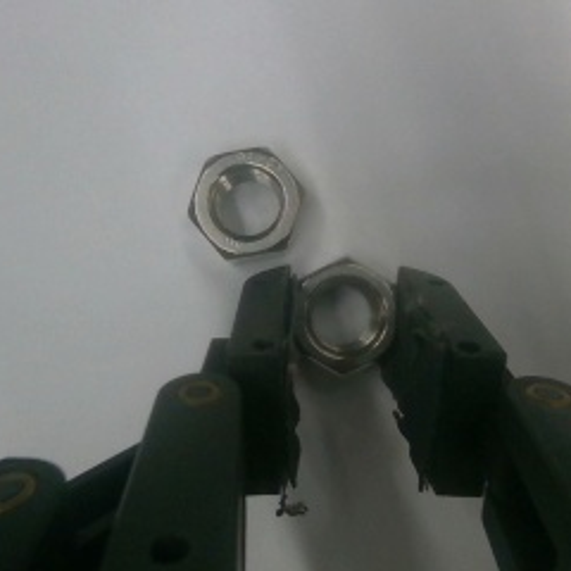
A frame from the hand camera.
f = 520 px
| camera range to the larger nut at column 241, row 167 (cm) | 10.6 |
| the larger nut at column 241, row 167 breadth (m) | 0.023 |
